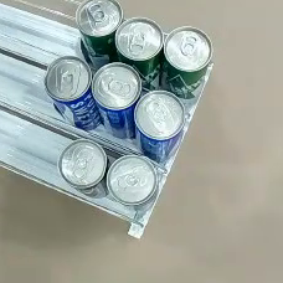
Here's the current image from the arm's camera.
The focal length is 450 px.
The depth of the dispenser seen at (8, 117) minus the depth of the point at (102, 70) comes out to 13.4 cm.
The distance from the dispenser seen at (8, 117) to the point at (102, 70) is 20.0 cm.
When the point at (141, 277) and the point at (139, 65) are compared by distance to the camera, the closer is the point at (139, 65).
In the comparison between the point at (107, 26) and the point at (86, 198), the closer to the camera is the point at (107, 26).
The estimated depth of the point at (132, 24) from the camera is 47.3 cm.
The distance from the camera to the point at (148, 189) is 45.1 cm.
